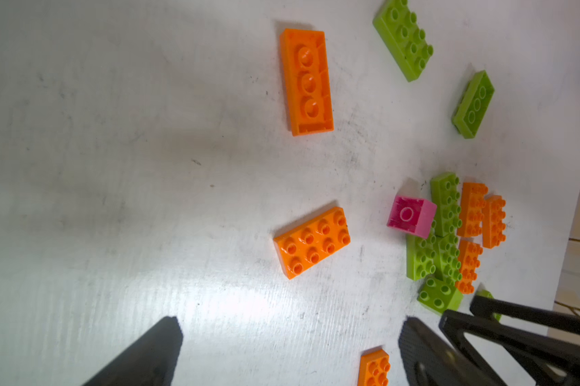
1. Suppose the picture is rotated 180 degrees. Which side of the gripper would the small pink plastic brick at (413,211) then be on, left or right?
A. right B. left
B
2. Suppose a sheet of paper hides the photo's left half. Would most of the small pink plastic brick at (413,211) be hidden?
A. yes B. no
B
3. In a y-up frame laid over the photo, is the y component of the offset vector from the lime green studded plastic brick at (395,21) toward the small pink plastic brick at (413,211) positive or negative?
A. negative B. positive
A
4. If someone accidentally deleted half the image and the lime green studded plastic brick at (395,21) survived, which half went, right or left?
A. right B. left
B
